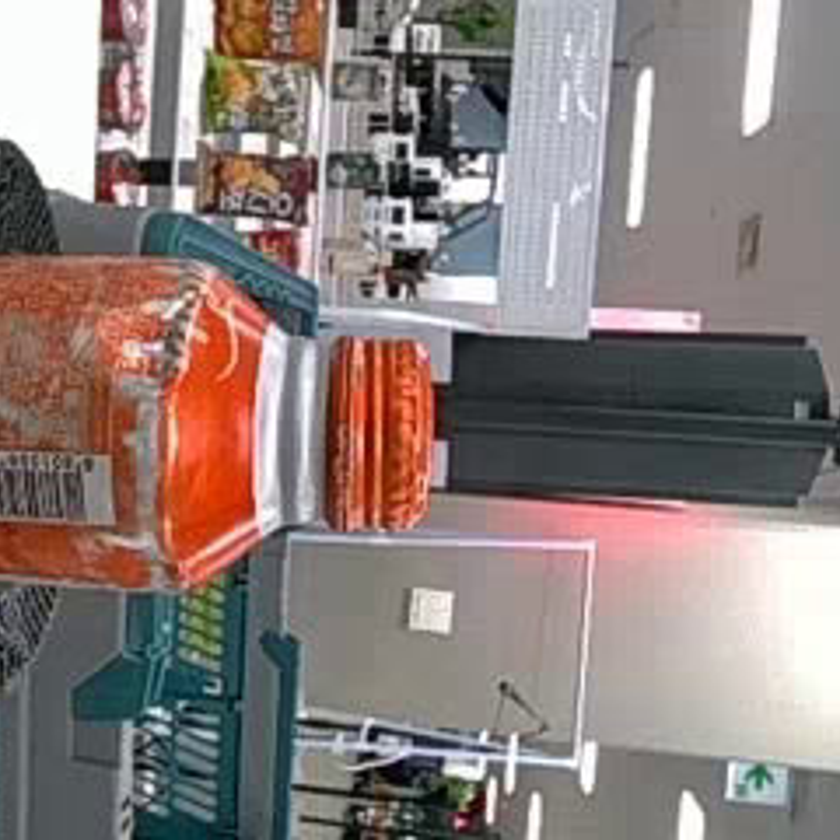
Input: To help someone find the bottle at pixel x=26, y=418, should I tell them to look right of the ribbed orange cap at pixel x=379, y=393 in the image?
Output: no
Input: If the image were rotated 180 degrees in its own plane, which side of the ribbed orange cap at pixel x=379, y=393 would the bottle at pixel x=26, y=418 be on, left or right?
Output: right
